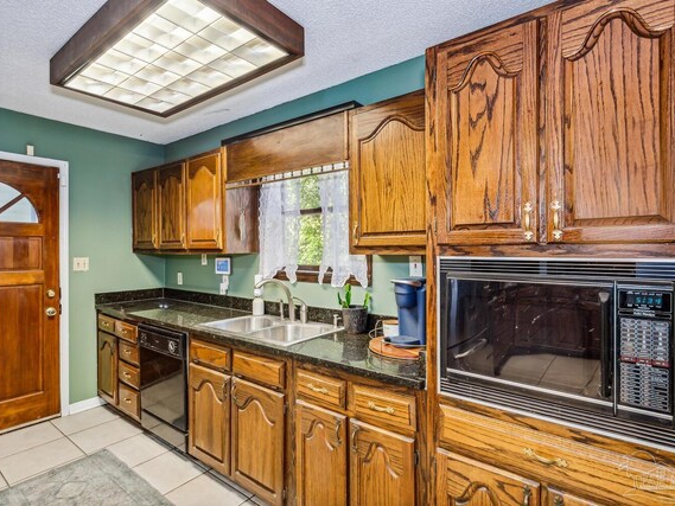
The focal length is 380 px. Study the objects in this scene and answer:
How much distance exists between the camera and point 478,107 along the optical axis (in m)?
1.38

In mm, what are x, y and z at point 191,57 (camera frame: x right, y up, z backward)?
(-748, 1002, -1927)

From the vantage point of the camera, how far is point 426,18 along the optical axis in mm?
1791

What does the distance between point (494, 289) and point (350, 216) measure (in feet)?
2.95

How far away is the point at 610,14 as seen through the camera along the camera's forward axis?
1.14 metres

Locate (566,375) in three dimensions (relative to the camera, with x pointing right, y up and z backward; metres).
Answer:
(0.72, -0.38, -1.20)

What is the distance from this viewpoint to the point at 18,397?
295 cm

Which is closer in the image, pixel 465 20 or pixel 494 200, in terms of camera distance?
pixel 494 200

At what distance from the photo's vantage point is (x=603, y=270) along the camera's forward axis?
1.15m

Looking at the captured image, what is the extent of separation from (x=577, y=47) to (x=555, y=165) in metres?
0.36

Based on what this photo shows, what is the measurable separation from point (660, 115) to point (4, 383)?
4154 millimetres

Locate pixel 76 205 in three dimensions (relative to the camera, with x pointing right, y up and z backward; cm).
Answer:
(-227, 41, -326)

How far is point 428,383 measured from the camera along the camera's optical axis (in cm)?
147

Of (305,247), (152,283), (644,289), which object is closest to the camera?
(644,289)

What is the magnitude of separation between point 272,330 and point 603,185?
6.76 ft

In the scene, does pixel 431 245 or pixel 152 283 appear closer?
pixel 431 245

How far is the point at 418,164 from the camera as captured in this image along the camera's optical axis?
5.83 feet

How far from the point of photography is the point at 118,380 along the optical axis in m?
3.09

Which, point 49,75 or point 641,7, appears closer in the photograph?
point 641,7

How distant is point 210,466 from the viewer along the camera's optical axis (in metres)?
2.32

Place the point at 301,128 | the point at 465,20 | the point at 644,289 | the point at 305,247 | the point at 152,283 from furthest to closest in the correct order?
the point at 152,283 → the point at 305,247 → the point at 301,128 → the point at 465,20 → the point at 644,289

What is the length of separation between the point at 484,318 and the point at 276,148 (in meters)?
1.59

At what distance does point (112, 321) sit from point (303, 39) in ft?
8.86
